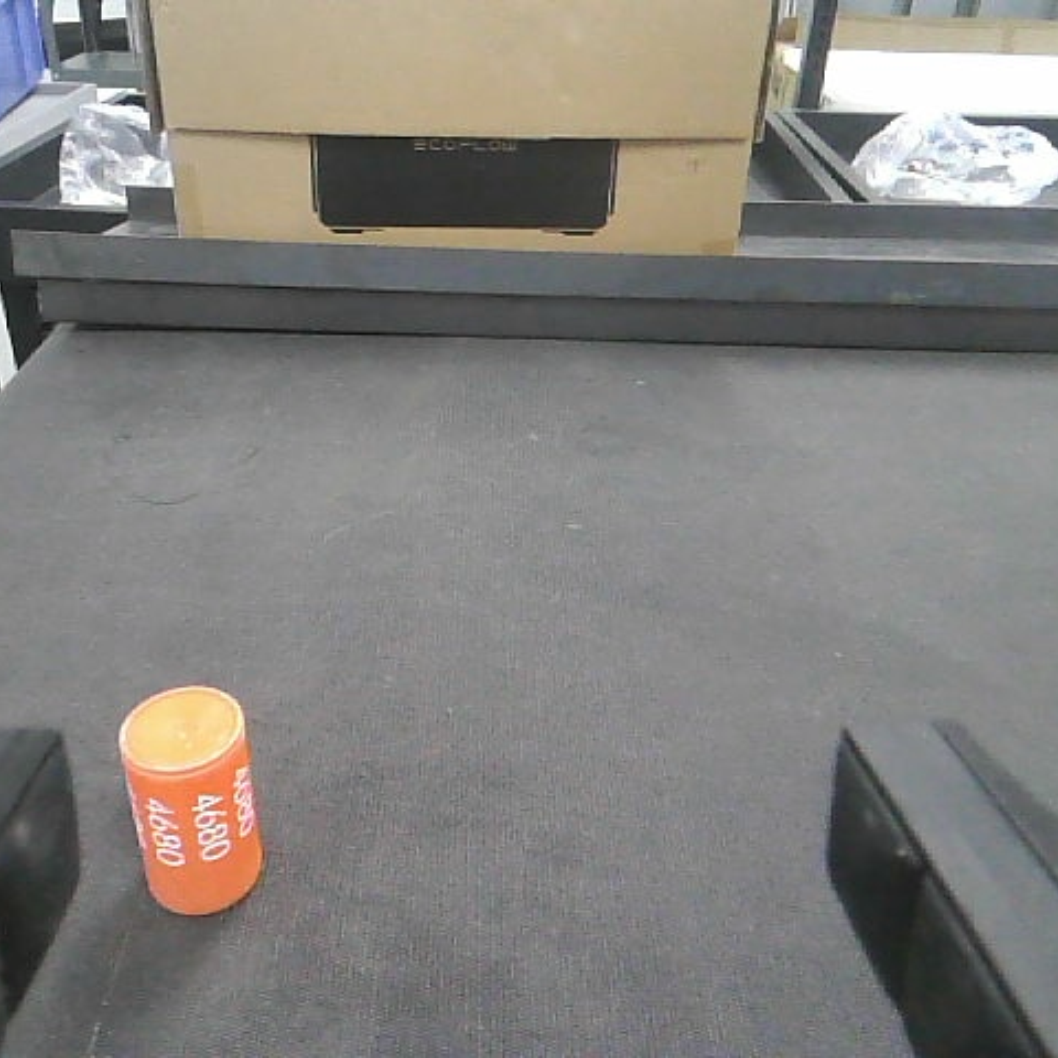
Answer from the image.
Q1. So to get the cardboard box at (250, 186) to the orange cylinder, are we moving it closer to the camera or farther from the camera?
A1. closer

Q2. Estimate the width of the orange cylinder: is it below 2 cm?
A2. no

Q3. To place the cardboard box at (250, 186) at the horizontal centre of the image, should we move it left or right?
A3. right

Q4. To be centred horizontally in the shot, must the orange cylinder move to the right or to the left?
A4. right

